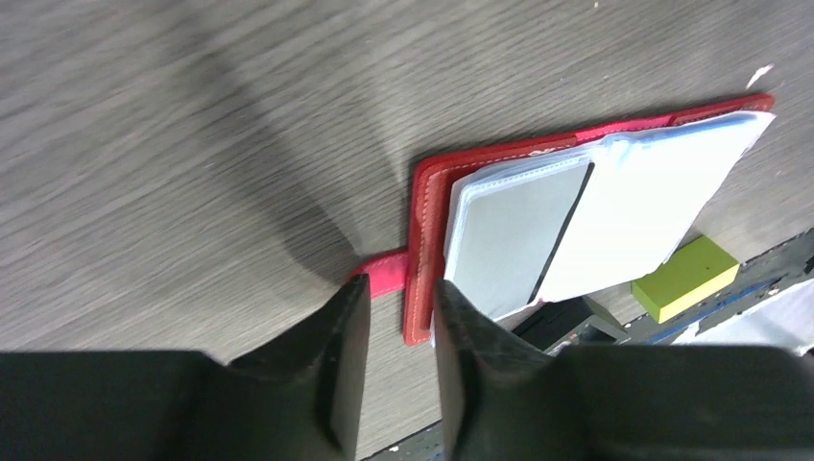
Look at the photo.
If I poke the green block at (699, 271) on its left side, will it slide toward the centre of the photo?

No.

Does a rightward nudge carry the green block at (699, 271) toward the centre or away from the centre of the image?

Away from the centre.

